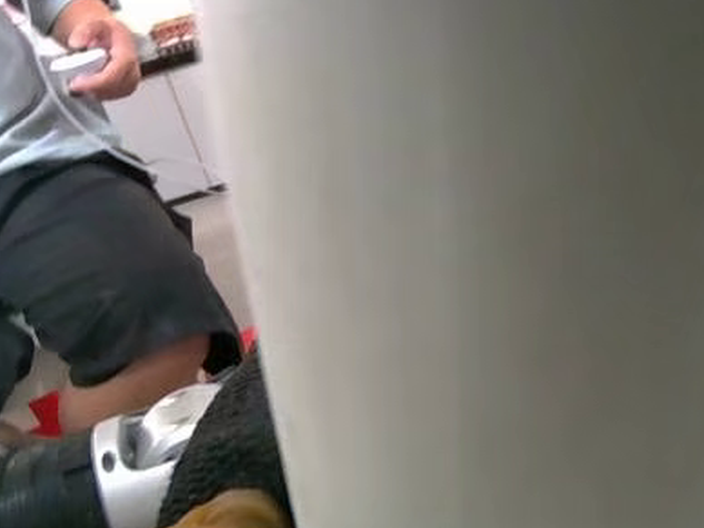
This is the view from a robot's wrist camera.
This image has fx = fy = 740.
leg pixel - (581, 218)
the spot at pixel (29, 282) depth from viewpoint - 881mm
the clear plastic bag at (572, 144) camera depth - can't see any clear plastic bag
